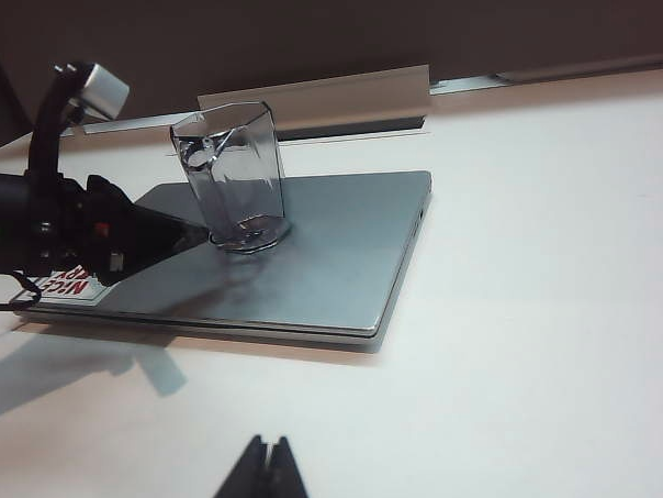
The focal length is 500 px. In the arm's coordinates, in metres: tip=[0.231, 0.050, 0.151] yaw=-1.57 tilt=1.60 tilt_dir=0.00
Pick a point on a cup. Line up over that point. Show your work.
Cup: pixel (227, 151)
Spot straight below the gripper: below the picture
Offset right in the picture ≈ -0.064 m
Offset up in the picture ≈ 0.277 m
Picture right, in the arm's axes = (cos(yaw), sin(yaw)) = (cos(-1.57), sin(-1.57)) = (0.001, -1.000)
Picture up, in the arm's axes = (-sin(yaw), cos(yaw)) = (1.000, 0.001)
Move = offset right * picture right + offset up * picture up = -0.064 * (0.001, -1.000) + 0.277 * (1.000, 0.001) = (0.277, 0.064) m
New position = tip + move = (0.231, 0.050) + (0.277, 0.064) = (0.508, 0.114) m
Length of the move = sqrt(0.277^2 + 0.064^2) = 0.284 m
Lined up already (within 0.02 m)? 0.284 >= 0.02, so no
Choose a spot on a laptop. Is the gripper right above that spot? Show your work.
Laptop: pixel (325, 286)
Spot straight below the gripper: below the picture
Offset right in the picture ≈ -0.011 m
Offset up in the picture ≈ 0.231 m
Picture right, in the arm's axes = (cos(yaw), sin(yaw)) = (cos(-1.57), sin(-1.57)) = (0.001, -1.000)
Picture up, in the arm's axes = (-sin(yaw), cos(yaw)) = (1.000, 0.001)
Move = offset right * picture right + offset up * picture up = -0.011 * (0.001, -1.000) + 0.231 * (1.000, 0.001) = (0.231, 0.011) m
New position = tip + move = (0.231, 0.050) + (0.231, 0.011) = (0.462, 0.061) m
Length of the move = sqrt(0.231^2 + 0.011^2) = 0.231 m
Lined up (within 0.02 m)? 0.231 >= 0.02, so no
